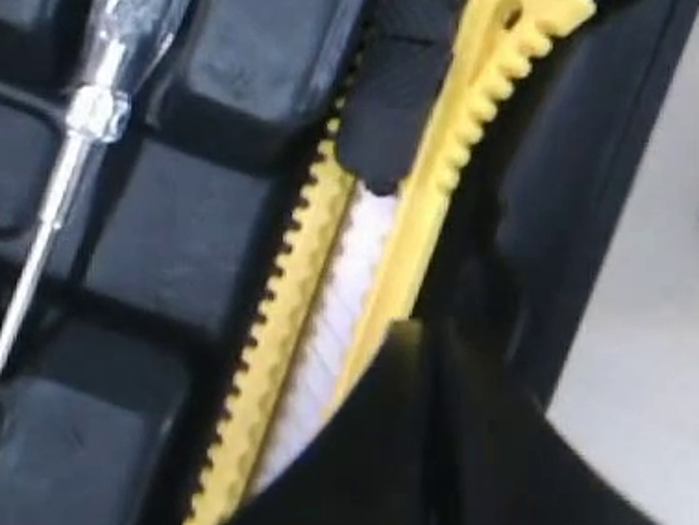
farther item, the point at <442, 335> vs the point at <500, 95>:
The point at <500, 95>.
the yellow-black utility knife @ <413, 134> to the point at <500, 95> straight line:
1.5 cm.
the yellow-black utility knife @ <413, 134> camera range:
14.2 cm.
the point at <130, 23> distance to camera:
14.1 cm.
